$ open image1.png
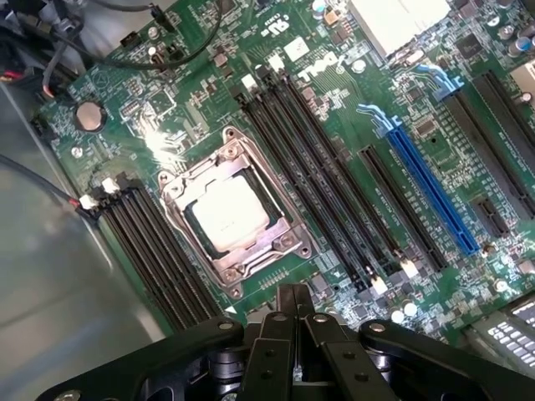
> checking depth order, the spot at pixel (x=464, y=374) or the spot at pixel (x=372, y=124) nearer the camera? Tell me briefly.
That would be the spot at pixel (x=464, y=374).
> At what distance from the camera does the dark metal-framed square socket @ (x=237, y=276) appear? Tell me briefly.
The depth is 221 millimetres.
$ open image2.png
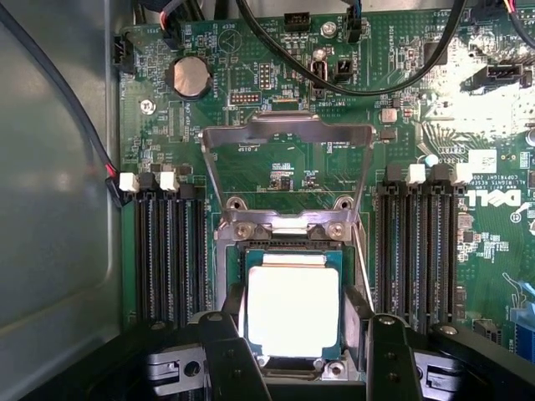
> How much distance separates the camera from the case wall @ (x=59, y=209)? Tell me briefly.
I'd say 136 millimetres.
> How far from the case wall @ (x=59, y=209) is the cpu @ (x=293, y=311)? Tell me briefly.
My estimate is 107 millimetres.
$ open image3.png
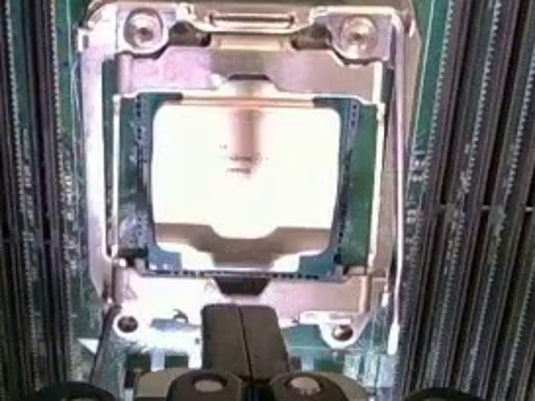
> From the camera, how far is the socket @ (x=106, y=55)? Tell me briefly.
It's about 167 millimetres away.
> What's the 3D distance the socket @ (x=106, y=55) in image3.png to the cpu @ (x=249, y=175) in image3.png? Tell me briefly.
approx 42 millimetres
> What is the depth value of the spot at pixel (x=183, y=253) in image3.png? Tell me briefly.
That's 188 millimetres.
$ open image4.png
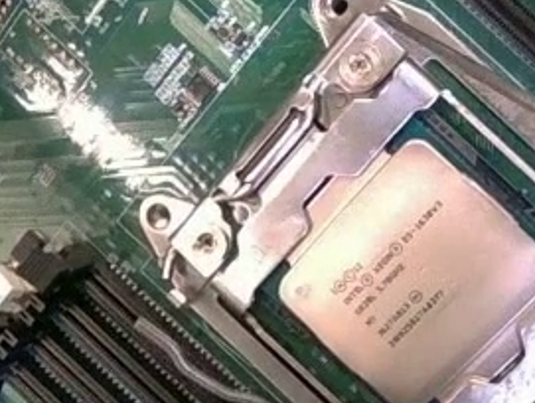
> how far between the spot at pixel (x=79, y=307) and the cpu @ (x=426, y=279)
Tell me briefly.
That's roughly 76 millimetres.
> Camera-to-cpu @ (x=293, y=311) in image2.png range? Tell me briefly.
Looks like 141 millimetres.
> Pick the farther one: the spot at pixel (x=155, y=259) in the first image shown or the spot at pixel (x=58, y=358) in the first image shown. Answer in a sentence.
The spot at pixel (x=155, y=259) in the first image shown is further.
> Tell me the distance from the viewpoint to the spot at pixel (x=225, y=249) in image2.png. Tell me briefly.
Its depth is about 170 millimetres.
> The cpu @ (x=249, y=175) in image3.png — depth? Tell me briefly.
Maybe 178 millimetres.
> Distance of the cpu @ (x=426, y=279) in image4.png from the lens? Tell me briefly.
Its depth is about 147 millimetres.
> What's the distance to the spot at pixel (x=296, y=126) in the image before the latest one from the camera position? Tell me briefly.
174 millimetres or so.
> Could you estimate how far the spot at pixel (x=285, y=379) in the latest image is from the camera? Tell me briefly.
The depth is 163 millimetres.
